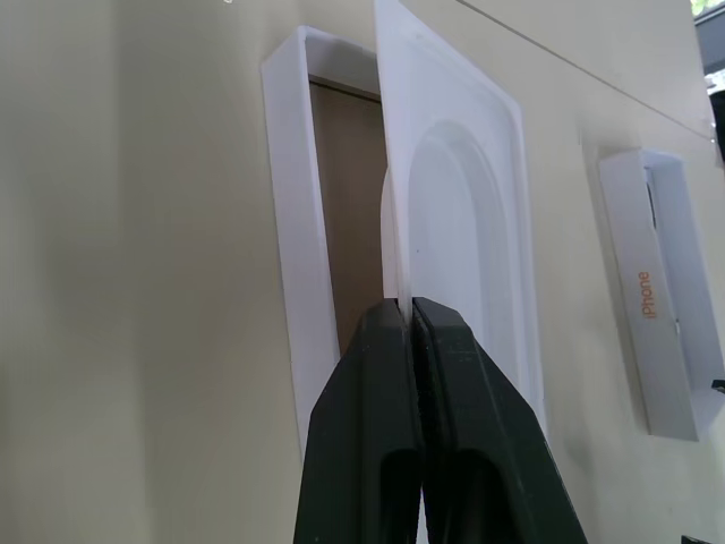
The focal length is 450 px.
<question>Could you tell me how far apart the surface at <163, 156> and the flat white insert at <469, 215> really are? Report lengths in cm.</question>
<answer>About 10.7 centimetres.</answer>
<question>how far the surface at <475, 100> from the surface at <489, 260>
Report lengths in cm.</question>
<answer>About 6.3 centimetres.</answer>
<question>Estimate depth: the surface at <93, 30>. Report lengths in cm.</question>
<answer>About 10.2 centimetres.</answer>
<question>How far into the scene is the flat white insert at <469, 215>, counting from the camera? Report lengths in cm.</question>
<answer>About 16.7 centimetres.</answer>
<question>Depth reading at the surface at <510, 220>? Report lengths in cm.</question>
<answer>About 18.5 centimetres.</answer>
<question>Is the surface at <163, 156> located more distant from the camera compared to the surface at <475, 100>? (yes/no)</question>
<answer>No.</answer>
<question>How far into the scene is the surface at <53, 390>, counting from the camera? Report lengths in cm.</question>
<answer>About 9.0 centimetres.</answer>
